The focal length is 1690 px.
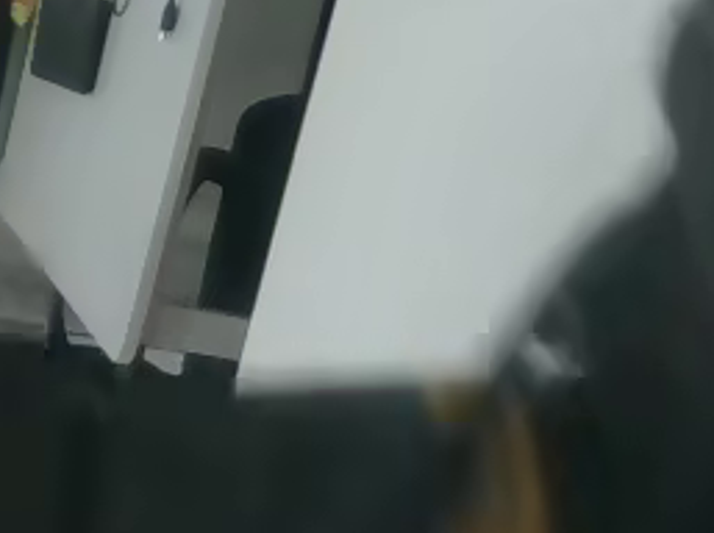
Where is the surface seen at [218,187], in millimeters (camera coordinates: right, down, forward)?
(-199, -114, 2442)

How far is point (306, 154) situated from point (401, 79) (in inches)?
5.25

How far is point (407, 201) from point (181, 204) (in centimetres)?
110.8

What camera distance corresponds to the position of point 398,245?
79.7 centimetres

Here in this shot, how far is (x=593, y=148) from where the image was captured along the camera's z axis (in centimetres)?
63.3

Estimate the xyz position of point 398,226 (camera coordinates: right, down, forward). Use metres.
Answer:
(0.020, -0.019, 0.802)

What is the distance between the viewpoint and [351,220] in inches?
34.07

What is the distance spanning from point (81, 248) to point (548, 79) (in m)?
1.57

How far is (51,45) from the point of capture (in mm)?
2500

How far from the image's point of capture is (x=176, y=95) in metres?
1.90

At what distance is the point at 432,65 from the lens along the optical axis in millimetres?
804

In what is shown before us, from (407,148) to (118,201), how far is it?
4.206ft

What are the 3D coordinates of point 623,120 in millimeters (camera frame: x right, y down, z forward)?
(98, -54, 616)

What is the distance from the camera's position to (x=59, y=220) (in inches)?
92.59

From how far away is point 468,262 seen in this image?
71.9 cm

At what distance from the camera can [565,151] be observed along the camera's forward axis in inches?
25.79
